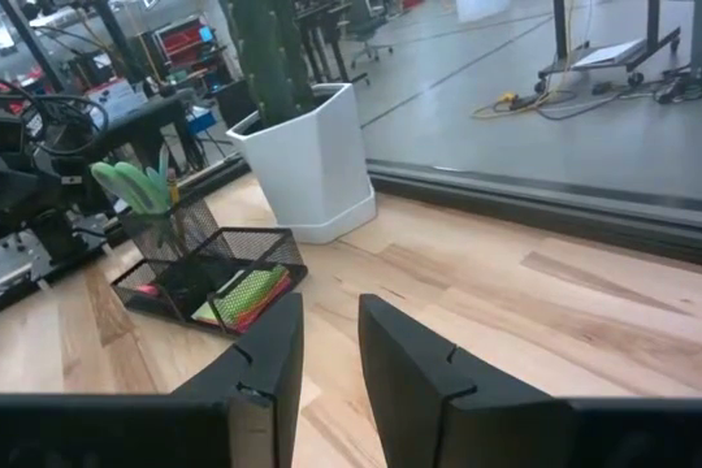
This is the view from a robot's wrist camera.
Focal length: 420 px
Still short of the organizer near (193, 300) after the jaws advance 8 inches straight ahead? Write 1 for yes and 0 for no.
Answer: 1
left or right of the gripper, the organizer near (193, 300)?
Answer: left
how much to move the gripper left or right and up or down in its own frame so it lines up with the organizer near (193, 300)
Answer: 4.4 inches left, 6.3 inches down
